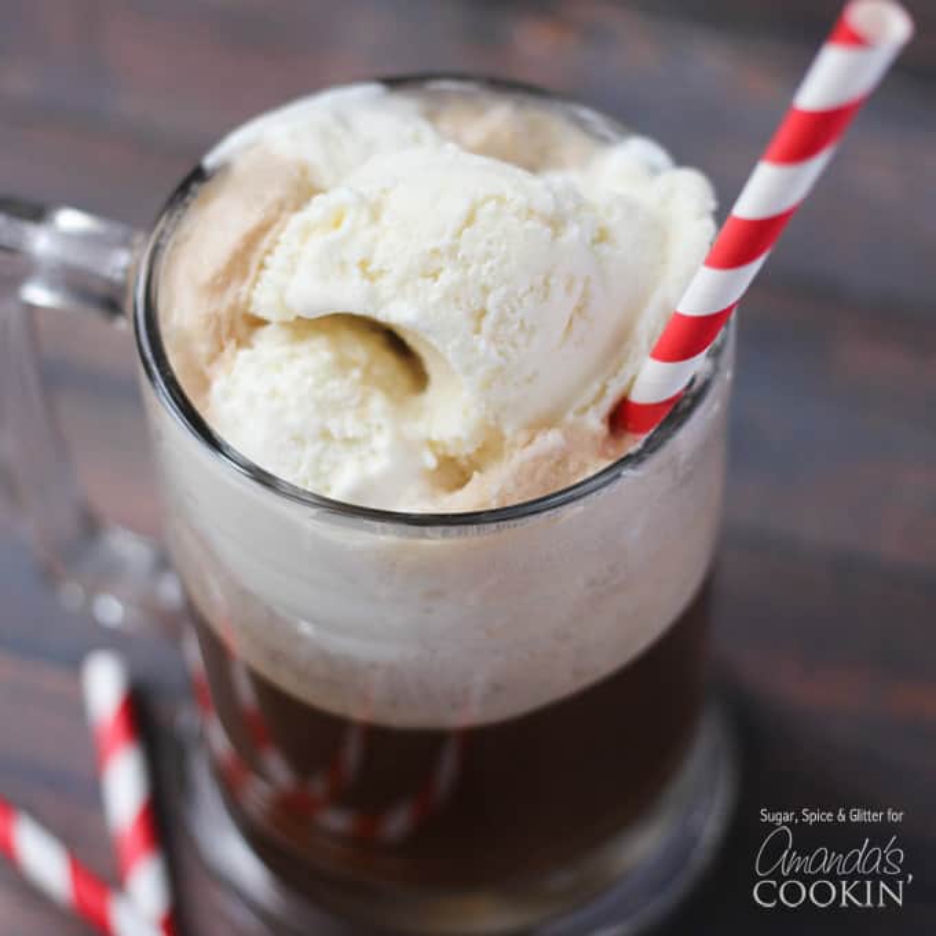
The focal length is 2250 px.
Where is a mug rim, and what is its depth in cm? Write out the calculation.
Pixel: (339, 507)
Opposite edges: (132, 313), (677, 428)
Span in pixels = sqrt((677 - 132)**2 + (428 - 313)**2) = 557 px
Physical span ~ 7.2 cm
Depth = focal length * physical span / span in pixels = 2250 * 7.2 / 557 = 29.1 cm
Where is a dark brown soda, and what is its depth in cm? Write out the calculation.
Pixel: (494, 785)
Opposite edges: (234, 814), (688, 739)
Span in pixels = sqrt((688 - 234)**2 + (814 - 739)**2) = 460 px
Physical span ~ 7.0 cm
Depth = focal length * physical span / span in pixels = 2250 * 7.0 / 460 = 34.2 cm
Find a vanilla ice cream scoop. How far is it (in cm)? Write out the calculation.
Pixel: (445, 300)
Opposite edges: (205, 379), (709, 214)
Span in pixels = sqrt((709 - 205)**2 + (379 - 214)**2) = 530 px
Physical span ~ 6.9 cm
Depth = focal length * physical span / span in pixels = 2250 * 6.9 / 530 = 29.3 cm
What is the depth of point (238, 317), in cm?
29.9
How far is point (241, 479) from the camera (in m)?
0.29
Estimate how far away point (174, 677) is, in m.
0.40
